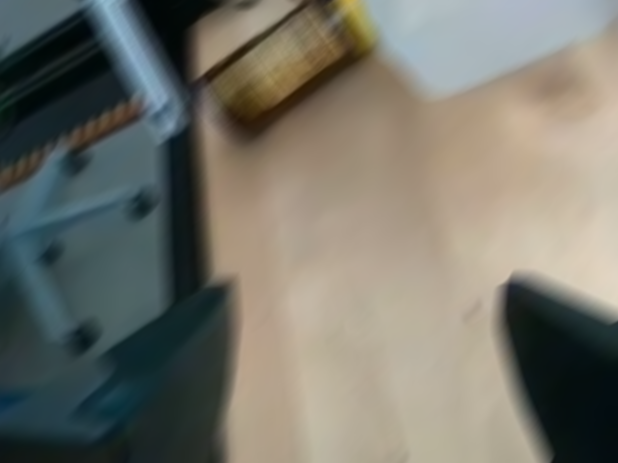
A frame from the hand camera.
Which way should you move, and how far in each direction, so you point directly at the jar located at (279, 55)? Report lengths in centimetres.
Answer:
Left: 3.0 centimeters, up: 2.4 centimeters.
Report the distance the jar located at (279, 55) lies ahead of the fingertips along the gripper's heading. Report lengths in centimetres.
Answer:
24.9 centimeters.
